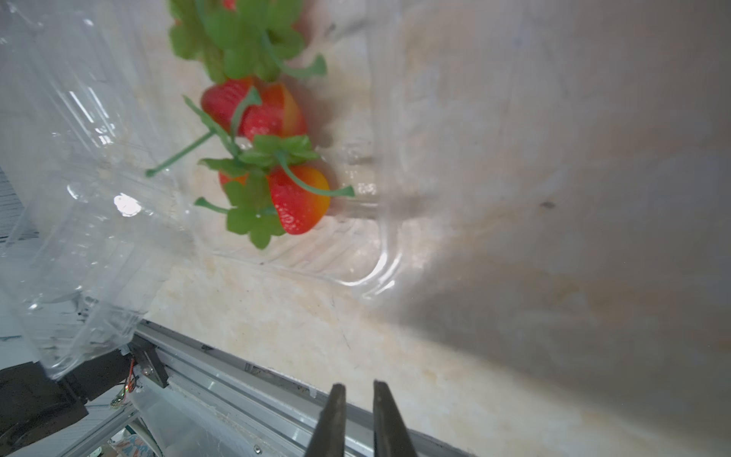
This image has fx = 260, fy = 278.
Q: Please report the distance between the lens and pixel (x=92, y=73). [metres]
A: 0.164 metres
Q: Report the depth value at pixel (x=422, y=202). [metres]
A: 0.085 metres
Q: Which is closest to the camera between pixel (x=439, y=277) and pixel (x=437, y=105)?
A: pixel (x=437, y=105)
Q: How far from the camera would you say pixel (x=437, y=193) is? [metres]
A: 0.081 metres
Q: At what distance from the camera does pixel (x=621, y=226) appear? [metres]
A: 0.061 metres
